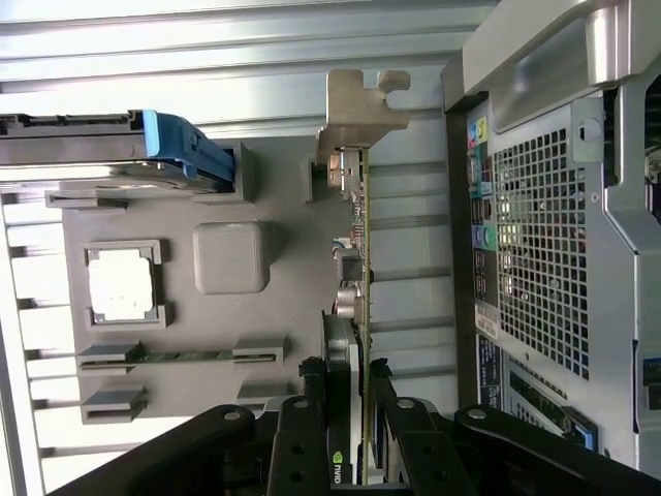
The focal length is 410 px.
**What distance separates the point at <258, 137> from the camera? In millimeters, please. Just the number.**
295

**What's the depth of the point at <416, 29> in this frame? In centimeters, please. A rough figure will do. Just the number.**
30

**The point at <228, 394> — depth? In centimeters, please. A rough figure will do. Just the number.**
31

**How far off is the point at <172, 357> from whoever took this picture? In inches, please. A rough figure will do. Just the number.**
12

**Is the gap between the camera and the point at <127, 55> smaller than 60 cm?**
Yes.

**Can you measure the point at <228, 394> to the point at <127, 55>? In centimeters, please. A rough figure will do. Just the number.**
26

